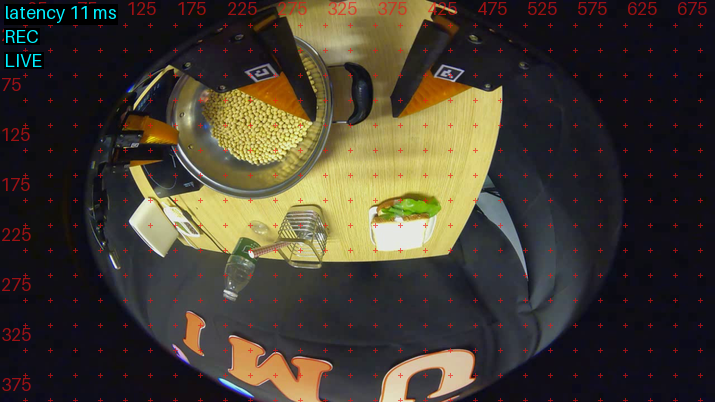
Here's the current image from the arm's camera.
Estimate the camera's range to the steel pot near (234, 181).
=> 9.5 inches
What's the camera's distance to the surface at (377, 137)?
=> 10.0 inches
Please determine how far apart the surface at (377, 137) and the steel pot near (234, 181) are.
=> 9.6 inches
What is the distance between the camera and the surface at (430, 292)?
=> 17.4 inches
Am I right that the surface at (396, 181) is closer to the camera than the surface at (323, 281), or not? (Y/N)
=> Y
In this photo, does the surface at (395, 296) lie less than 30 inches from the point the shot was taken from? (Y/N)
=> Y
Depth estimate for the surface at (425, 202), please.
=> 12.2 inches
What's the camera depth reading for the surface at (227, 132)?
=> 8.8 inches
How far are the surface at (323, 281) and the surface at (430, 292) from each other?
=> 13.4 inches
